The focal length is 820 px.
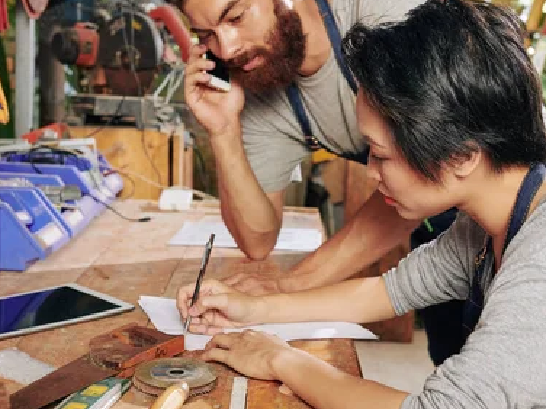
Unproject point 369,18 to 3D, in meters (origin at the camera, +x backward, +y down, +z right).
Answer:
(-1.95, -0.44, 0.23)

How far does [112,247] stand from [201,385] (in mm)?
1007

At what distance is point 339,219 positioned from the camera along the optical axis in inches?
172

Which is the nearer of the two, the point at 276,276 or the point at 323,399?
the point at 323,399

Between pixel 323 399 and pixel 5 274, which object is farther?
pixel 5 274

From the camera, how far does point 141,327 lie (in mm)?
1470

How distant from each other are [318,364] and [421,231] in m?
1.23

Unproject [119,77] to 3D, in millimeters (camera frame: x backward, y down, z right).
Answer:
(-3510, -542, -653)

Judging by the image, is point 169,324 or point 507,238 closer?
point 507,238

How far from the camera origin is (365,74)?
1204 millimetres

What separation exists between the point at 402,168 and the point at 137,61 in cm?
237

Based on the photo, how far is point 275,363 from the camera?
1280 millimetres

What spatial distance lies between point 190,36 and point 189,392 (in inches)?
120

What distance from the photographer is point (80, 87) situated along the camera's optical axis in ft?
12.4

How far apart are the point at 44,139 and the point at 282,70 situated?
1.15 metres

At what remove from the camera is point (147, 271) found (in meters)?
1.95

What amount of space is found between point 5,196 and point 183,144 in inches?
61.6

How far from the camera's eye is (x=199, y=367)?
4.28 feet

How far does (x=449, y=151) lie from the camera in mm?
1171

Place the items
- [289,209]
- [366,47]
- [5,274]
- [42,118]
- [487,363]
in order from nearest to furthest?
1. [487,363]
2. [366,47]
3. [5,274]
4. [289,209]
5. [42,118]

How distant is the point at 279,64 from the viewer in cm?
192

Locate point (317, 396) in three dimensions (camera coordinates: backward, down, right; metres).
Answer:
(-1.18, 0.28, 0.06)

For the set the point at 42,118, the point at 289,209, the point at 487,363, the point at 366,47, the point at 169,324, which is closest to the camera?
the point at 487,363
